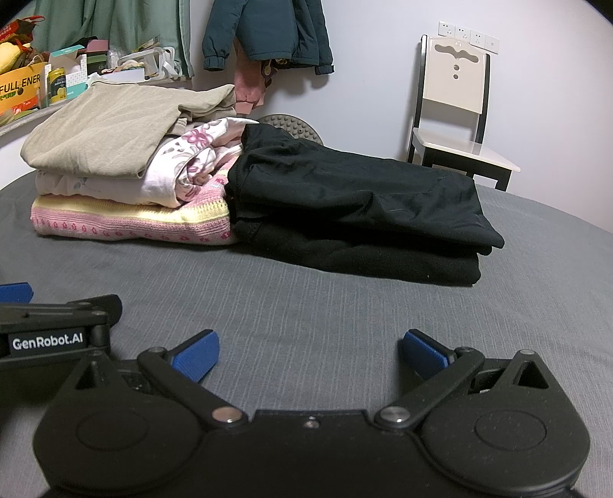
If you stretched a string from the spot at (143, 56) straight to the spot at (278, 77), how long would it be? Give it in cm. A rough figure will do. Just about 70 centimeters.
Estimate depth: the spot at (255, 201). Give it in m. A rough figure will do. Approximately 0.18 meters.
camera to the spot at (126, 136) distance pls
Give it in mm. 168 millimeters, roughly.
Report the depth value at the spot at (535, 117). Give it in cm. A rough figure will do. 104 centimeters from the camera.
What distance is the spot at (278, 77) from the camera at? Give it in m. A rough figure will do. 1.23 meters from the camera.
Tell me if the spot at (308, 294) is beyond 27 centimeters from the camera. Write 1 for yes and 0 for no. 0
